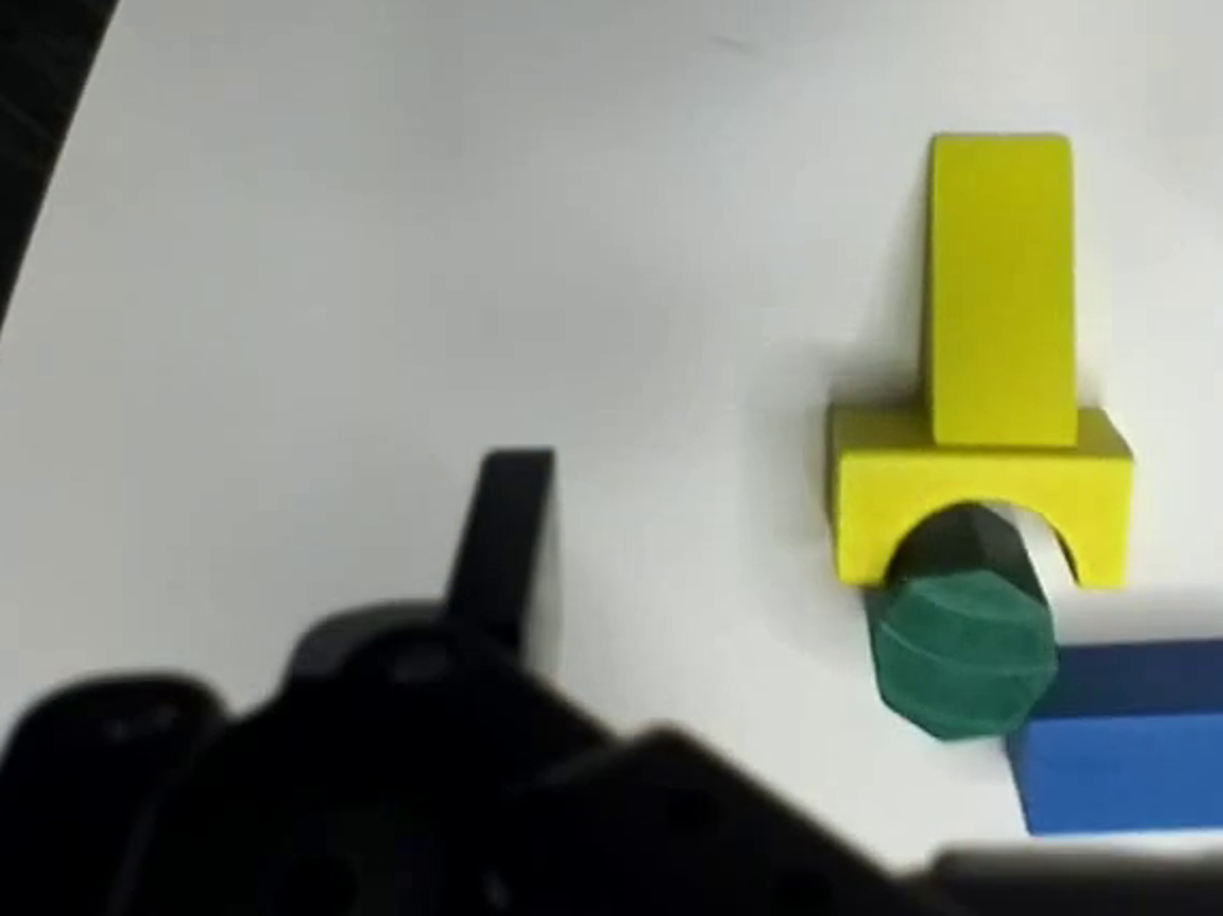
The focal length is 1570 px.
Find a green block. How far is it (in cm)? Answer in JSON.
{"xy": [965, 656], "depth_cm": 32.0}
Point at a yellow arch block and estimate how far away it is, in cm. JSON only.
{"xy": [871, 507], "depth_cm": 33.1}
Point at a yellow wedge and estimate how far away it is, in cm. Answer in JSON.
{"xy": [1002, 291], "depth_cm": 33.5}
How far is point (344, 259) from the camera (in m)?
0.342
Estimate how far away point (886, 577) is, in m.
0.337
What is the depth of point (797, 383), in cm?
34.9
